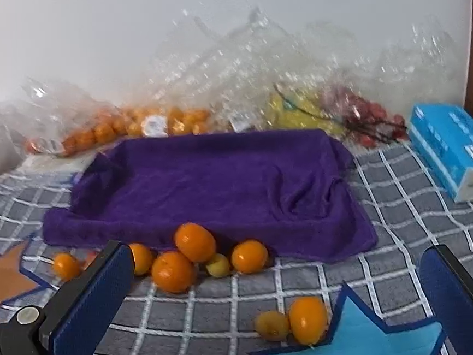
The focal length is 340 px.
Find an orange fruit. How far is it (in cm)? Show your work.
Location: (193, 239)
Endpoints: (179, 226), (211, 258)
Size in pixels = √((211 − 179)² + (258 − 226)²) = 45 px
Actual size ≈ 4.2 cm
Depth = focal length × actual size / size in pixels = 340 × 4.2 / 45 = 31.7 cm
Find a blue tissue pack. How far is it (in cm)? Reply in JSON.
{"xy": [466, 163], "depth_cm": 34.7}
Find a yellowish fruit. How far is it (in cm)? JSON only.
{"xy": [272, 325], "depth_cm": 24.3}
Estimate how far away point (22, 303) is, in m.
0.261
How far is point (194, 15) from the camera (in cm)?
49.3
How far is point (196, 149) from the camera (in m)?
0.505
